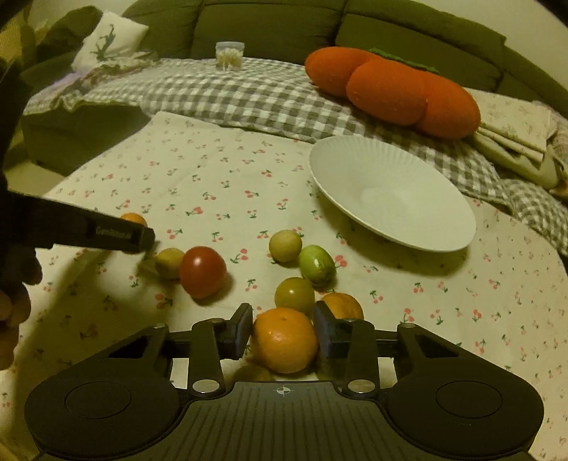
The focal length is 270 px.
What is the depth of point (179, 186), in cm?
28.4
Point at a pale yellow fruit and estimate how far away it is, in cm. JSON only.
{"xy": [284, 245], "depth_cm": 21.1}
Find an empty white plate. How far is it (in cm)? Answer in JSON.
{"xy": [392, 198], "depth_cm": 31.0}
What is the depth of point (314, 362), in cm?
15.8
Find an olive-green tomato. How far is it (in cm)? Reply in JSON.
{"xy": [294, 295], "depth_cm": 16.4}
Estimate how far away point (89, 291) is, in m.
0.175
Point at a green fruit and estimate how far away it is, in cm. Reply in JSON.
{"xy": [316, 265], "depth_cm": 20.1}
